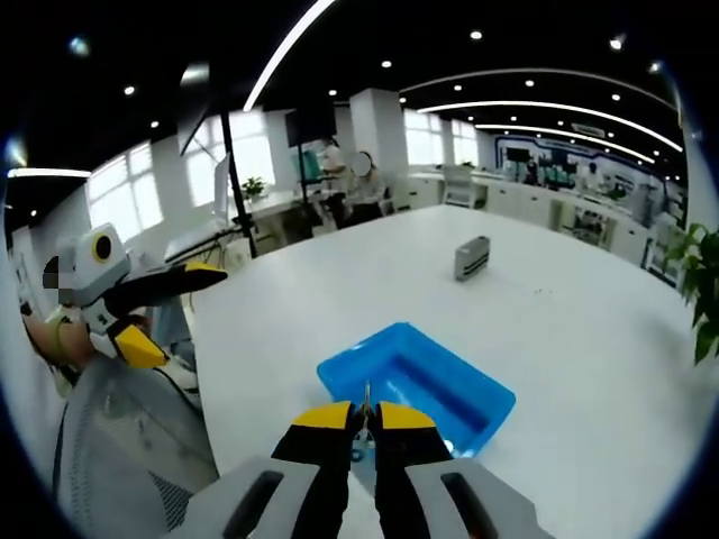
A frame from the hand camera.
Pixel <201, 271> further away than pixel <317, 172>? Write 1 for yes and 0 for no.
0
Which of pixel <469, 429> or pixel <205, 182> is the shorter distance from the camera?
pixel <469, 429>
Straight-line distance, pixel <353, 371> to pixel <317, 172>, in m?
1.78
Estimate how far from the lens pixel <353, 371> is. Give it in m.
0.26
